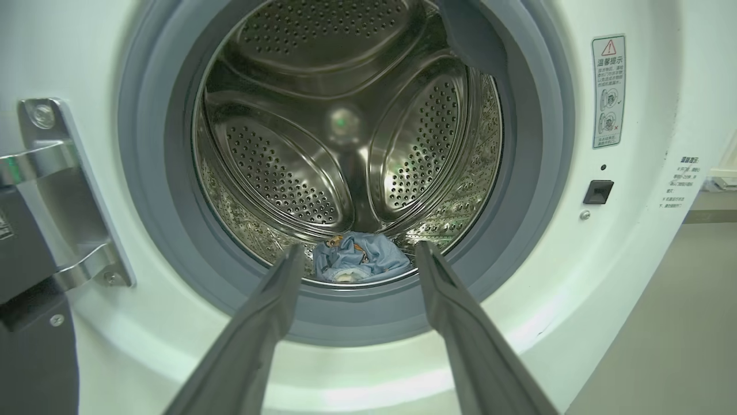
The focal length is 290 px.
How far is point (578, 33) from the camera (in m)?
0.17
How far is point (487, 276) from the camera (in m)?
0.26
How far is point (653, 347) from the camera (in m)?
0.60
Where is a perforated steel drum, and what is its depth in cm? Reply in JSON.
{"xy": [345, 115], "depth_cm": 47.7}
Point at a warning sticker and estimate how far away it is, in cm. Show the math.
Position in the image: (608, 90)
Opposite edges: (608, 36), (609, 146)
Size in the image = √((609 − 608)² + (146 − 36)²) = 110 px
True size ≈ 7.8 cm
Depth = focal length × true size / size in the image = 290 × 7.8 / 110 = 20.6 cm
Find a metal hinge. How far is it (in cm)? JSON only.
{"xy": [68, 191], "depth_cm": 16.2}
